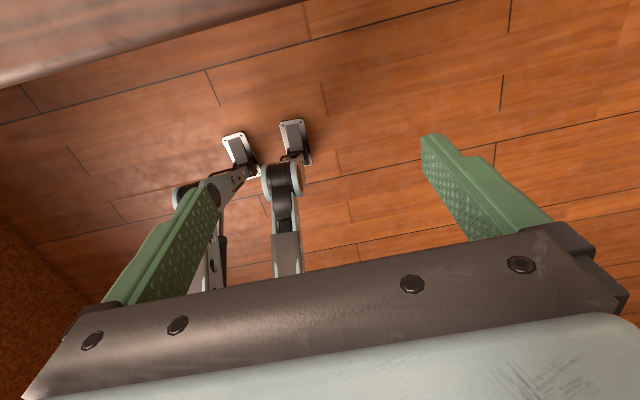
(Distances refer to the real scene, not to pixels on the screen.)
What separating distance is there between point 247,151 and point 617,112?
1.423 metres

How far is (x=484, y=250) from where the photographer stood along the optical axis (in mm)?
61

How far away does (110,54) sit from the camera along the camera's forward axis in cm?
27.2

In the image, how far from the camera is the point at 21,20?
24.9cm

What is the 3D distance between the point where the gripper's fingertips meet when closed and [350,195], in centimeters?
114.7

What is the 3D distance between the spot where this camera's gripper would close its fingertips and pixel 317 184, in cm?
110.3

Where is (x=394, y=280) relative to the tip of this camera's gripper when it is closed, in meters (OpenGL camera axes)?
(0.019, -0.028, 0.092)

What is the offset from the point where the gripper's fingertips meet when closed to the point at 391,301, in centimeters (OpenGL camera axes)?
(1.7, -3.1, 9.6)

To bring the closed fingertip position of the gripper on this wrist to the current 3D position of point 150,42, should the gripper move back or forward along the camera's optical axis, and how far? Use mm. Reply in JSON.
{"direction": "forward", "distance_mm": 115}

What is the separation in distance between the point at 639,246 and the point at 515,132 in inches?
42.97

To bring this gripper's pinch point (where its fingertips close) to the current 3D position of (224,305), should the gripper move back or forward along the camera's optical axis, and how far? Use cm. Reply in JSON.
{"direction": "back", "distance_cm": 8.7}

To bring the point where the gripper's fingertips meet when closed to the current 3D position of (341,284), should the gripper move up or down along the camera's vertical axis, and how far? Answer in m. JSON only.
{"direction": "down", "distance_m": 0.029}

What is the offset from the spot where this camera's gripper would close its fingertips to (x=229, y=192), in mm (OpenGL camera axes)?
(-257, 10, -691)

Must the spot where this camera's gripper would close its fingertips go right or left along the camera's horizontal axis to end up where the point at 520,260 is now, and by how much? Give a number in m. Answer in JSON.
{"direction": "right", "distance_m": 0.042}

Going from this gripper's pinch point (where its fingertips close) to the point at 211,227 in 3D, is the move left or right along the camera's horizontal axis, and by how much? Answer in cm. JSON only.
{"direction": "left", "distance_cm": 5.2}

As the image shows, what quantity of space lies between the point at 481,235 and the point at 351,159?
43.99 inches

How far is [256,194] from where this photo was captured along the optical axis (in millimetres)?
1273

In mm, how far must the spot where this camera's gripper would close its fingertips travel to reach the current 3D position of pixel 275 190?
544

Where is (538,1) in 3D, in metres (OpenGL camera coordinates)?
(0.680, 0.617, -0.912)

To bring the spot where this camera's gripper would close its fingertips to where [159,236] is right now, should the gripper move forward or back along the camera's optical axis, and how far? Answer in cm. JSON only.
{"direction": "back", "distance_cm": 3.3}
